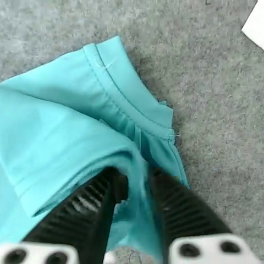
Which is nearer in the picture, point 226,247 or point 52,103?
point 226,247

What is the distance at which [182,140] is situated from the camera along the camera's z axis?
183 mm

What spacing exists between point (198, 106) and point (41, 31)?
120mm

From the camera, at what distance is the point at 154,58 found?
0.175 metres

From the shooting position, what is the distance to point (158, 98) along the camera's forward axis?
7.03 inches

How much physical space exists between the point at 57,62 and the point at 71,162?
63mm

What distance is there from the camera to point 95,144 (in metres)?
0.131

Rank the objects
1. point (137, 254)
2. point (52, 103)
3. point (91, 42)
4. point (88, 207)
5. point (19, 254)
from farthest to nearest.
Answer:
point (137, 254) > point (91, 42) > point (52, 103) > point (88, 207) > point (19, 254)

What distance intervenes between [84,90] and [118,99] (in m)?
0.021

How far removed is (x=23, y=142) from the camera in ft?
0.457

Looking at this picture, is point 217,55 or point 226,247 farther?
point 217,55

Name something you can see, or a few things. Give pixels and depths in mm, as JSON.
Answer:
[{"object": "teal shirt", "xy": [51, 126], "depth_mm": 138}]

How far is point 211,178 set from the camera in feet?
0.614

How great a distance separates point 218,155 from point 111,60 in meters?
0.104

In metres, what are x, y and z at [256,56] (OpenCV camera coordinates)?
(0.089, -0.054, 0.177)

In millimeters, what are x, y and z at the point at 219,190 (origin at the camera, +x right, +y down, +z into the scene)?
(66, 44, 189)

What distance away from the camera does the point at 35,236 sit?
81 millimetres

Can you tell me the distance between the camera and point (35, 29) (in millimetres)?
169
